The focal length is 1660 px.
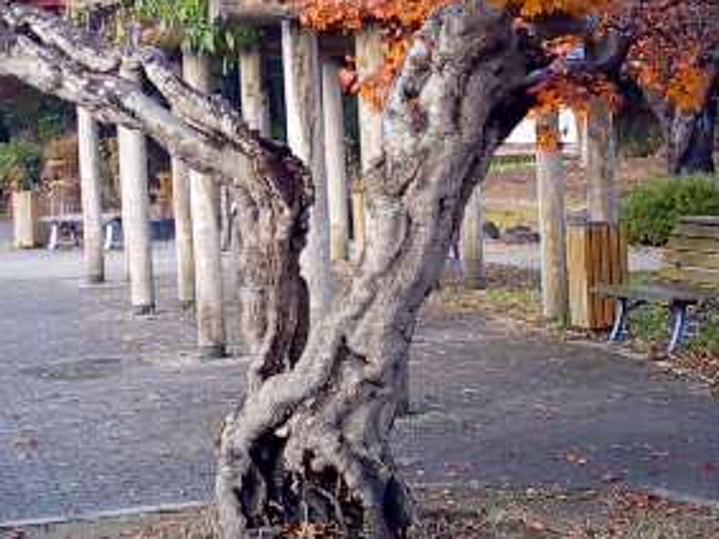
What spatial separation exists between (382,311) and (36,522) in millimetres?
2197

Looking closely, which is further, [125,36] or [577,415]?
[125,36]

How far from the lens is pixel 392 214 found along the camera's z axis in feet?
23.1

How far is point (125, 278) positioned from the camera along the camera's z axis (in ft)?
66.7

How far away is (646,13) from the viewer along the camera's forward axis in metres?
7.84

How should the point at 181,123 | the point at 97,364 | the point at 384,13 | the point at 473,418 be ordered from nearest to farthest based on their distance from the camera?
1. the point at 181,123
2. the point at 384,13
3. the point at 473,418
4. the point at 97,364

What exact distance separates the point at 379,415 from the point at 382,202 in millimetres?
892

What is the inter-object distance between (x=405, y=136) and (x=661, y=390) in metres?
4.53

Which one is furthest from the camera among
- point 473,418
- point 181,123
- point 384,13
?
point 473,418

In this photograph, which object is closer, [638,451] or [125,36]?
[638,451]

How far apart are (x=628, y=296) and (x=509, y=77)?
575 cm

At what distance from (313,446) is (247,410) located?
1.16 feet

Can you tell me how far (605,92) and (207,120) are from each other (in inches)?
77.7

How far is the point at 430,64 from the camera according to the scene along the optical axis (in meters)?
7.13

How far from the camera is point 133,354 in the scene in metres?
13.7

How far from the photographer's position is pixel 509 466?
8.99 metres

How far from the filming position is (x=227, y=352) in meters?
13.4

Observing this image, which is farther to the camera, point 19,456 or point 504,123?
point 19,456

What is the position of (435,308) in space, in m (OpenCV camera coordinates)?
(0.71, 0.36, 15.82)

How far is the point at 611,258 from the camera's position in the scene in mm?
13634

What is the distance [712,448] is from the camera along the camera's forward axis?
9.21 m

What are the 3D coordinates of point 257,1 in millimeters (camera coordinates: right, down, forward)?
(-710, -1879, 11577)

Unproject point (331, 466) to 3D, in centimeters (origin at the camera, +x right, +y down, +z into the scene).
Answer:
(-12, 81, 697)
